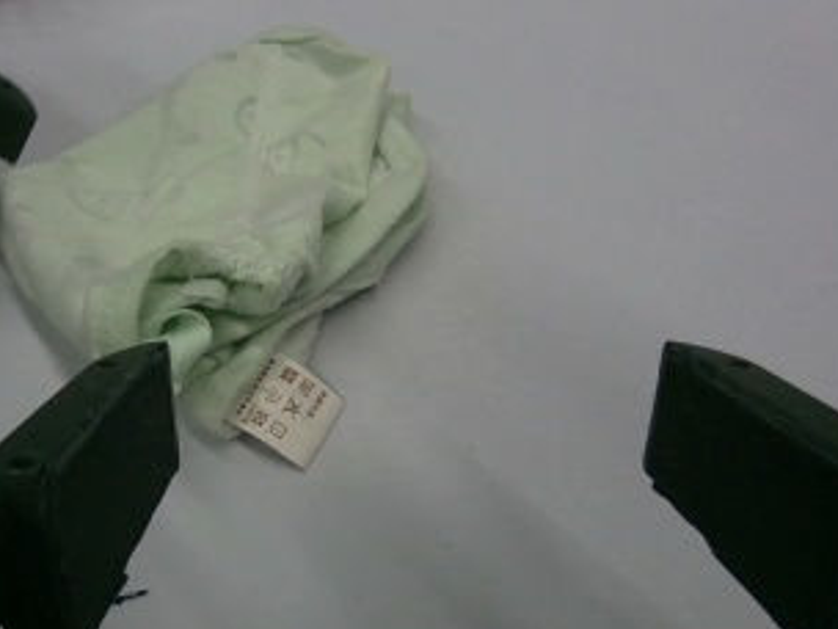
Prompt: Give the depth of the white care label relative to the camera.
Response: 137 millimeters.

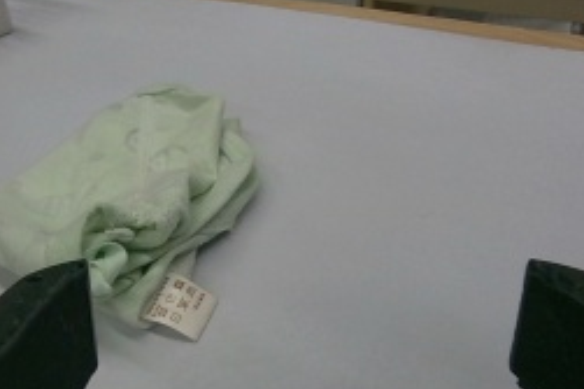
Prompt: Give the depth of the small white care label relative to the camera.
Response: 183 millimeters.

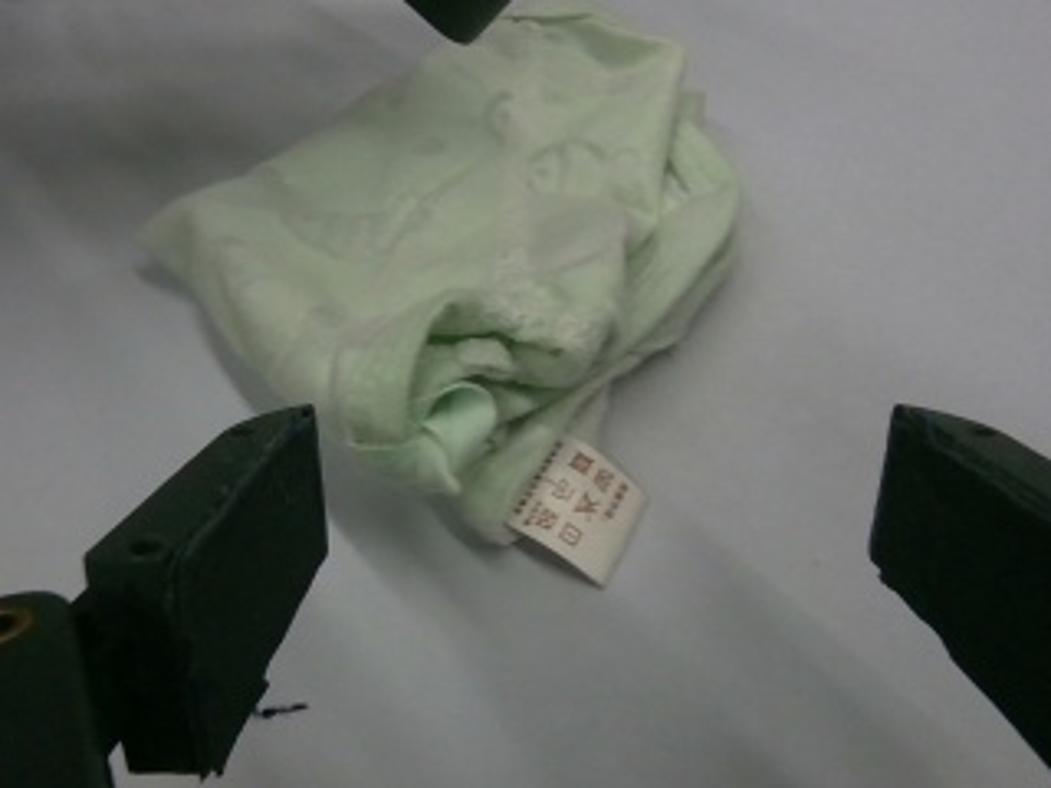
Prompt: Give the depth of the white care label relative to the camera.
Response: 127 millimeters.

